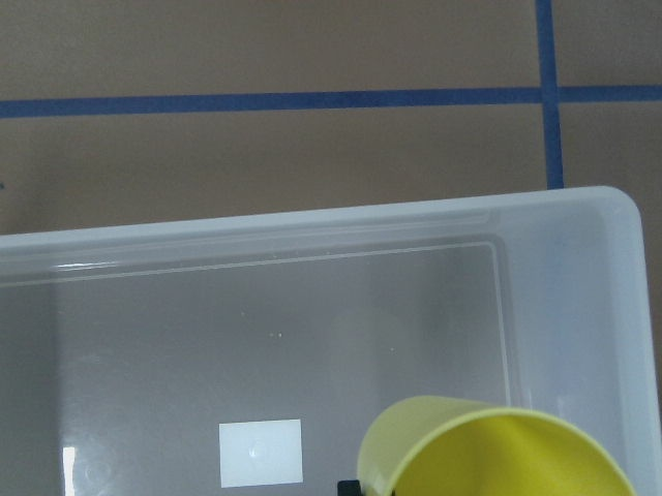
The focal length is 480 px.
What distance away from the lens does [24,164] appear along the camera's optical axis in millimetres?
264

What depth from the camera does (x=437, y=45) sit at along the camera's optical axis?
0.280m

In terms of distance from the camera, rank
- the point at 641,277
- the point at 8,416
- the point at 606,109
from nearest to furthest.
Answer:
the point at 641,277 < the point at 8,416 < the point at 606,109

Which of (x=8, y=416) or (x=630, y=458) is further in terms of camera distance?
(x=8, y=416)

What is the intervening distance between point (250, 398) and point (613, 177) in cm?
24.6

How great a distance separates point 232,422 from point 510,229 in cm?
18.7

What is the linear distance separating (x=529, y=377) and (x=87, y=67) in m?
0.302

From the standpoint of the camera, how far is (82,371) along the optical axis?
26.0cm

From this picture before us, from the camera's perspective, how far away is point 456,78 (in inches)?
11.02

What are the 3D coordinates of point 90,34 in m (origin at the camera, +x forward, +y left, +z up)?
(0.268, 0.135, 0.121)

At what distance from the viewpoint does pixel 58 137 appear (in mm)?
266

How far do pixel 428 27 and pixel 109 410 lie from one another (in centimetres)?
28.1

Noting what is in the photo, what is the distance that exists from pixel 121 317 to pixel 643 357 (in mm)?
246

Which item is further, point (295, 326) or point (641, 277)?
point (295, 326)

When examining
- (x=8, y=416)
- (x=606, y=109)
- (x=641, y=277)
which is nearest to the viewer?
(x=641, y=277)

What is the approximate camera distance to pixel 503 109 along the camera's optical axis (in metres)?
0.281

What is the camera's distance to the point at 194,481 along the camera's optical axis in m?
0.263

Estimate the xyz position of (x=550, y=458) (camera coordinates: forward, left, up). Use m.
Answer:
(0.197, -0.090, -0.085)

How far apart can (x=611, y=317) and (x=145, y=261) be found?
228mm

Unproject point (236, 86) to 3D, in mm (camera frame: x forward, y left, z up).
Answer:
(272, 54, 93)

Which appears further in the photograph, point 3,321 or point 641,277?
point 3,321

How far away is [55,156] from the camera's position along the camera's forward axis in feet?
0.870

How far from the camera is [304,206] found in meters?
0.273
